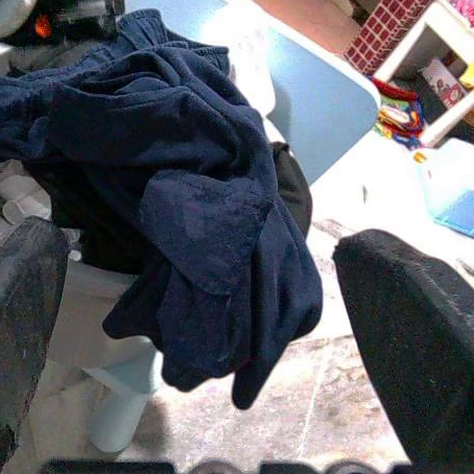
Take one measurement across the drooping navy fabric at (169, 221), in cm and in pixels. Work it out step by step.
Actual size ≈ 26.4 cm
Edges: (84, 56), (258, 394)
Apparent size = √((258 - 84)² + (394 - 56)²) = 380 px
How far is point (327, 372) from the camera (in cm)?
99.3
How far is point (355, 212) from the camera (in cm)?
136.2
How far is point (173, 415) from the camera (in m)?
0.816
